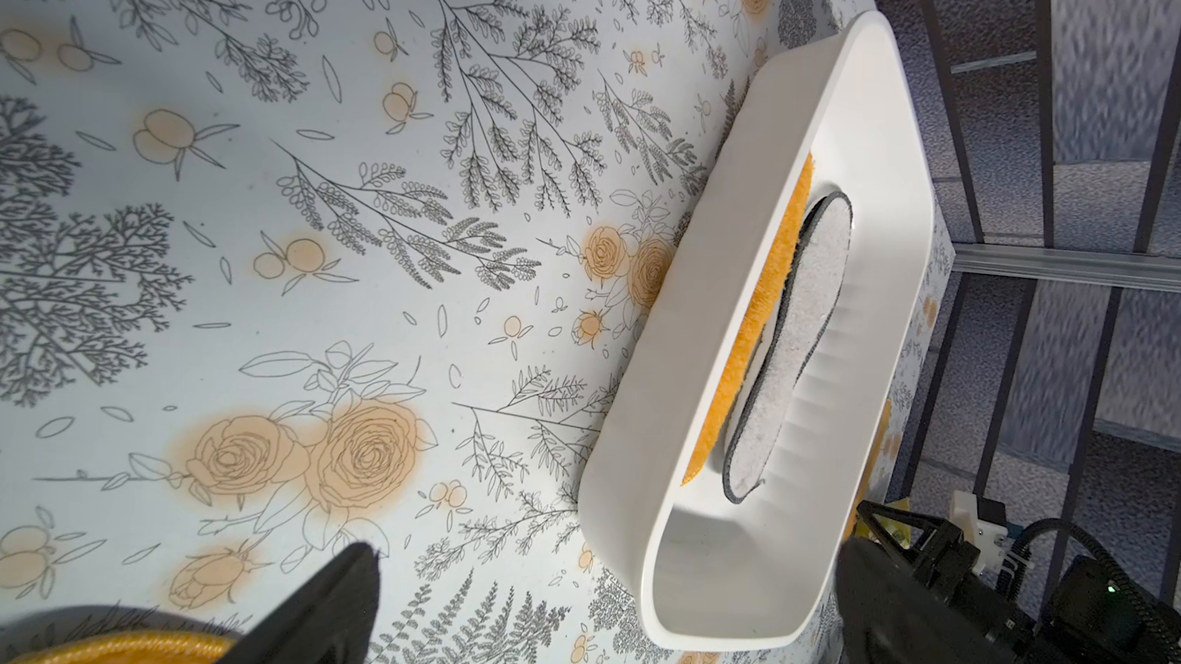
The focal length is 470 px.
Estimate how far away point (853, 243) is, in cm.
43.5
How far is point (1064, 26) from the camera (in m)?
0.431
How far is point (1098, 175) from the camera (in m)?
0.565
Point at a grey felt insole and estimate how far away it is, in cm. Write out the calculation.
Location: (806, 306)
Endpoints: (739, 501), (842, 195)
Size in pixels = √((842 − 739)² + (501 − 195)²) = 323 px
Actual size ≈ 25.1 cm
Distance from the camera = focal length × actual size / size in pixels = 470 × 25.1 / 323 = 36.5 cm
